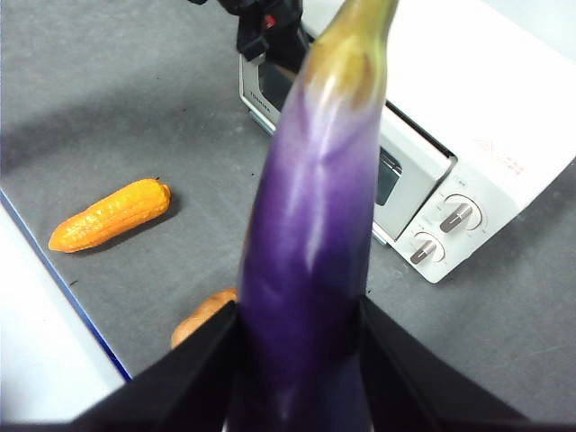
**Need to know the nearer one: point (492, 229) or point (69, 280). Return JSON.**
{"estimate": "point (492, 229)"}

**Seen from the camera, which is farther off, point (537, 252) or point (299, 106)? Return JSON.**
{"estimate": "point (537, 252)"}

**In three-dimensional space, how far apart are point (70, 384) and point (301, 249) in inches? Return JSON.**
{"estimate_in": 15.9}

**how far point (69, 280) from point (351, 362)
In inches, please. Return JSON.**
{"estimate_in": 17.0}

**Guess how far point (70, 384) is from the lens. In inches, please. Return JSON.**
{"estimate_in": 15.6}

